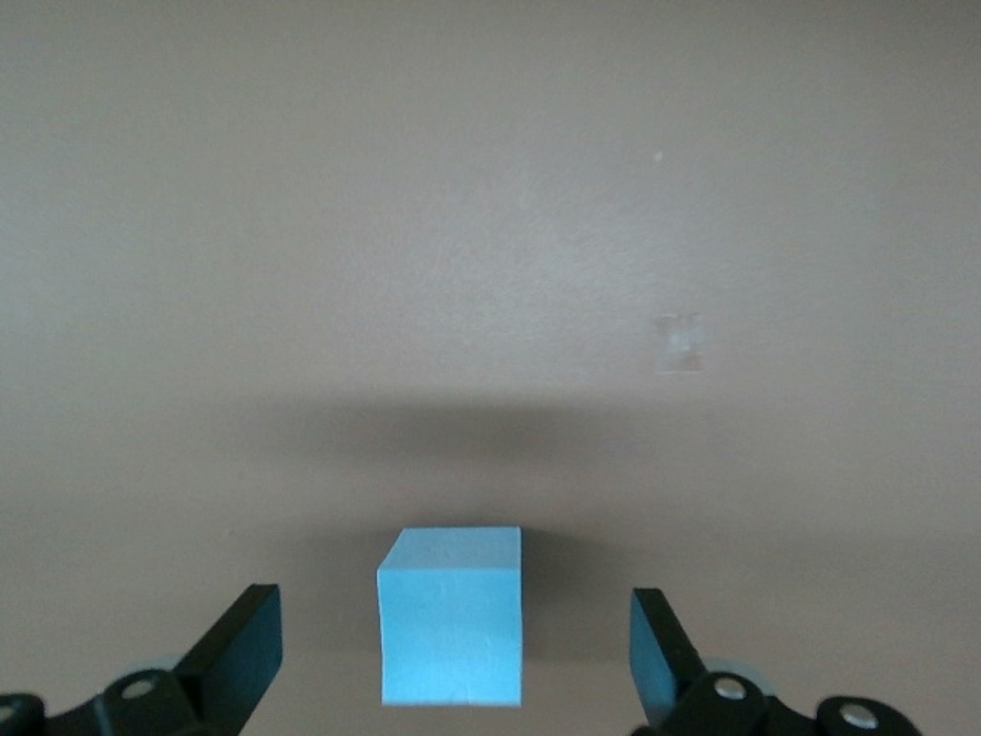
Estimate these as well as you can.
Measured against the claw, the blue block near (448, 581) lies left.
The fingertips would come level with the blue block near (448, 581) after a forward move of 0.093 m.
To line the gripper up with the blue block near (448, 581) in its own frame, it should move 0.010 m to the left and 0.037 m down.
